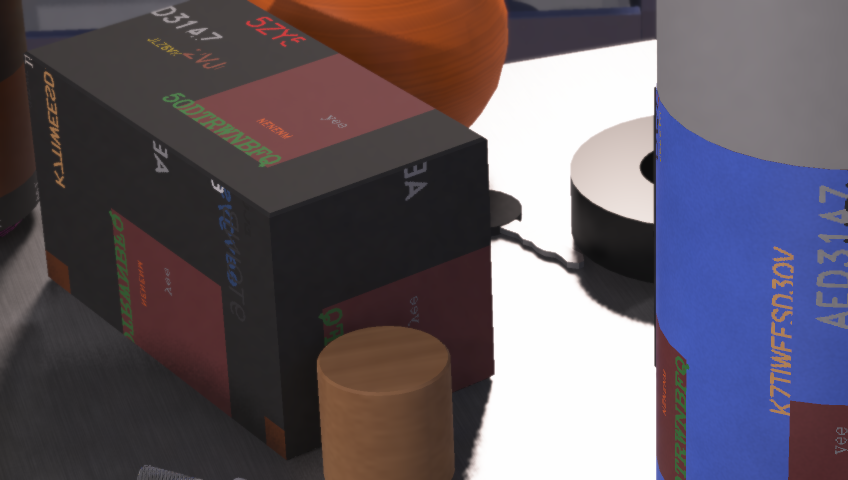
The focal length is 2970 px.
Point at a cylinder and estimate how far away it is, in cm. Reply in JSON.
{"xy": [386, 406], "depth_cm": 72.1}
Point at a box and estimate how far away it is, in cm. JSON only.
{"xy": [256, 205], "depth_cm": 72.6}
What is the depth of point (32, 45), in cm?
206.6
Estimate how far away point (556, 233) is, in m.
0.86
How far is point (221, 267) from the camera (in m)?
0.75
